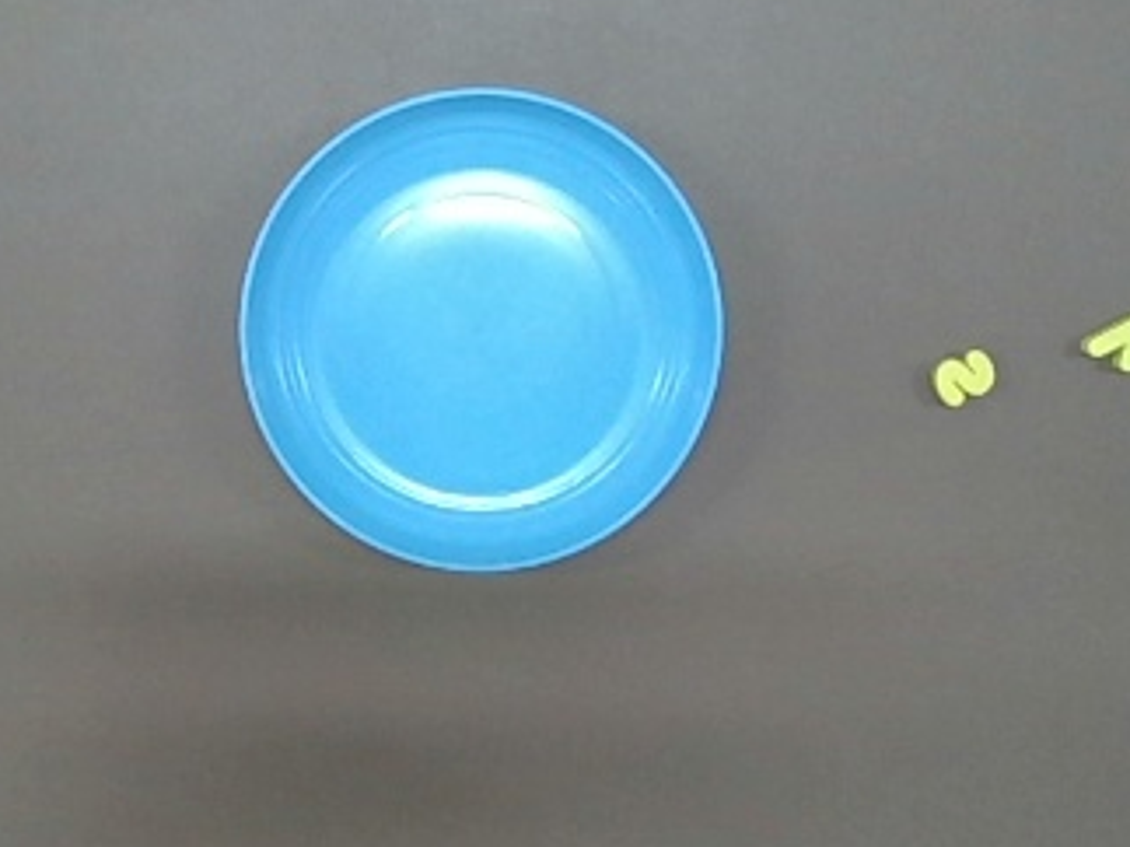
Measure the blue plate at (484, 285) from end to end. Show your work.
Physical size ≈ 19.6 cm
Edges: (482, 89), (482, 568)
Apparent size = 568 - 89 = 479 px
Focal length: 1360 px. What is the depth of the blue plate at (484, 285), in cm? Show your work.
Distance from the camera = focal length · physical size / apparent size = 1360 · 19.6 / 479 = 55.6 cm
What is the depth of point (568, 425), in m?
0.576
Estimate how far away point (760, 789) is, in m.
0.609
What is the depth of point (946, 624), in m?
0.596
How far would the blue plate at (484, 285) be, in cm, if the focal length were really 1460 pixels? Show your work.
Distance from the camera = focal length · physical size / apparent size = 1460 · 19.6 / 479 = 59.7 cm
